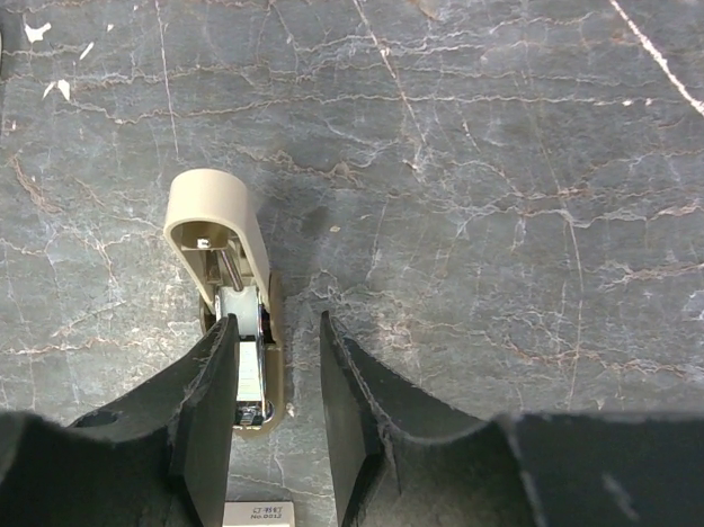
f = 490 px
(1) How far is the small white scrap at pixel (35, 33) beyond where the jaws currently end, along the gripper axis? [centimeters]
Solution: About 11.5 cm along the axis.
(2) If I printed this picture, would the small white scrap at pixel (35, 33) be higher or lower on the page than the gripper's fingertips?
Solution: The small white scrap at pixel (35, 33) is higher in the picture.
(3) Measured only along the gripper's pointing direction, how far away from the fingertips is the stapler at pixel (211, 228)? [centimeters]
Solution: Approximately 1.2 cm.
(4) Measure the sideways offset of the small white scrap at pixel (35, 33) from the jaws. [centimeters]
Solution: Maybe 9.8 cm left.
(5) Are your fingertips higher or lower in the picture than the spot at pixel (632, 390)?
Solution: In the picture, the fingertips appear higher than the spot at pixel (632, 390).
